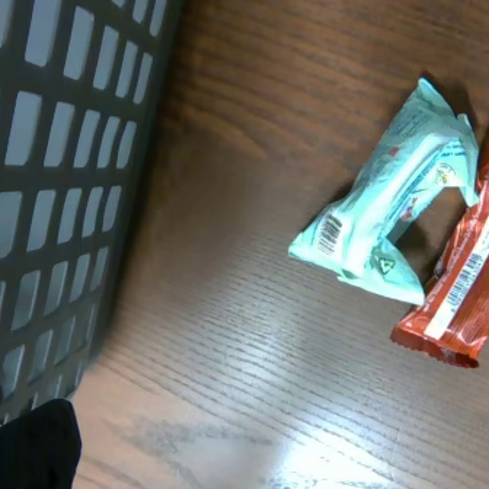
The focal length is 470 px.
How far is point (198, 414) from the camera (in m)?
0.330
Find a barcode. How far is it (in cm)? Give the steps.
Position in the image: (332, 224)
Edge pixels: (323, 252), (334, 217)
Apparent size = √((334 − 323)² + (252 − 217)²) = 37 px
Real size ≈ 2.1 cm
Depth = focal length × real size ÷ apparent size = 470 × 2.1 ÷ 37 = 26.7 cm
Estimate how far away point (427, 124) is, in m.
0.246
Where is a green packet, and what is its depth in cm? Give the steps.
Position in the image: (422, 160)
Edge pixels: (349, 283), (471, 127)
Apparent size = √((471 − 349)² + (283 − 127)²) = 198 px
Real size ≈ 10.7 cm
Depth = focal length × real size ÷ apparent size = 470 × 10.7 ÷ 198 = 25.4 cm
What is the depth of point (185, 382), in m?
0.328
